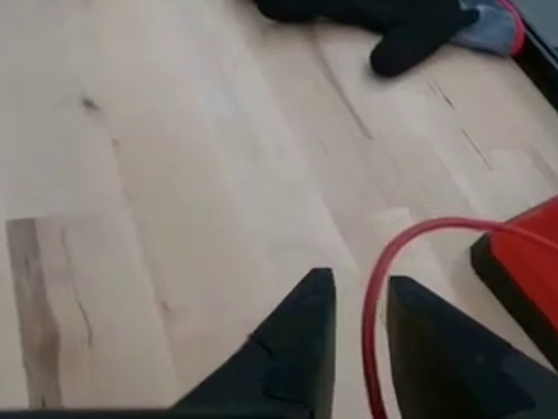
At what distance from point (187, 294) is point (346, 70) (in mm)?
185

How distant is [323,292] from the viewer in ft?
0.306

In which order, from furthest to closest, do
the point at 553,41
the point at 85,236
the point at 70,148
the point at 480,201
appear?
the point at 553,41 > the point at 480,201 > the point at 70,148 > the point at 85,236

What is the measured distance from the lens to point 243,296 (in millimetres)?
213

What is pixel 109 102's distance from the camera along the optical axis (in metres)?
0.252

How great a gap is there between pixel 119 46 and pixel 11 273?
0.135 metres

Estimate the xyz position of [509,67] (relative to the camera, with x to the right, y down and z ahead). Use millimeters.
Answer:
(175, -108, 404)

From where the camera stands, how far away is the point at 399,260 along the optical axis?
250 millimetres

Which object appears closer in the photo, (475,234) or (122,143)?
(122,143)

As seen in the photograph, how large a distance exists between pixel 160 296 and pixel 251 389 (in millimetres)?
146

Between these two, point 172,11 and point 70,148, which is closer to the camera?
point 70,148

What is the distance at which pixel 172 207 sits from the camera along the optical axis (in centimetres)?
22.8

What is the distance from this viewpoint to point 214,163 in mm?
250

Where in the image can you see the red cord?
(372, 311)

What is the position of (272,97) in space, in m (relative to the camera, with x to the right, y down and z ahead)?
(-0.003, -0.059, 0.291)

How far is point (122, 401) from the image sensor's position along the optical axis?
0.177 meters

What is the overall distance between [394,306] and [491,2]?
389mm

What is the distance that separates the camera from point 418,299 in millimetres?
90
